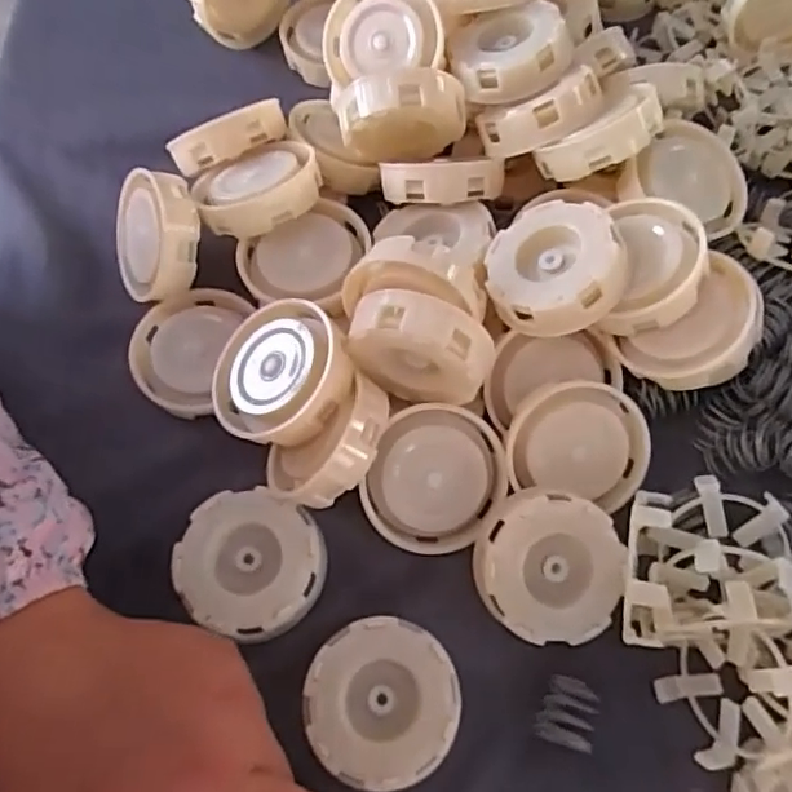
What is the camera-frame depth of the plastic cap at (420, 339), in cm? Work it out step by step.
Edges: (346, 346), (494, 346)
Real size parallel to the image plane ~ 6.8 cm
Size in pixels = 494 - 346 = 148 px
Focal length ~ 730 px
Distance from the camera = focal length * real size / size in pixels = 730 * 6.8 / 148 = 33.5 cm
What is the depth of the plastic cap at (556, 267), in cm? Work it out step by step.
Edges: (484, 266), (627, 266)
Real size parallel to the image plane ~ 6.8 cm
Size in pixels = 627 - 484 = 143 px
Distance from the camera = focal length * real size / size in pixels = 730 * 6.8 / 143 = 34.7 cm
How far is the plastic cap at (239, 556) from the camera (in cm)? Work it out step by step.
Edges: (170, 566), (327, 566)
Real size parallel to the image plane ~ 7.1 cm
Size in pixels = 327 - 170 = 157 px
Distance from the camera = focal length * real size / size in pixels = 730 * 7.1 / 157 = 33.0 cm
